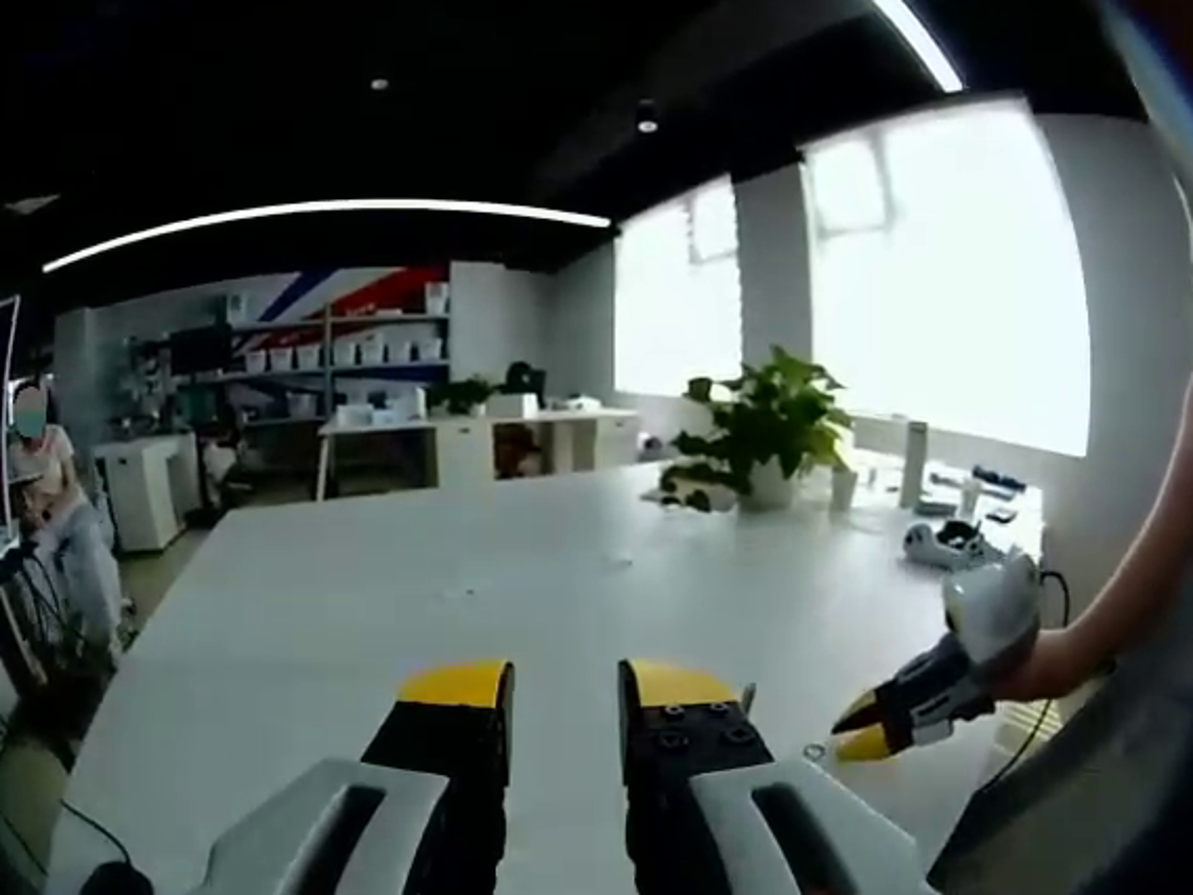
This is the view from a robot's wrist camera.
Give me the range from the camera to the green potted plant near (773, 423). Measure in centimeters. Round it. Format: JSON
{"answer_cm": 91}
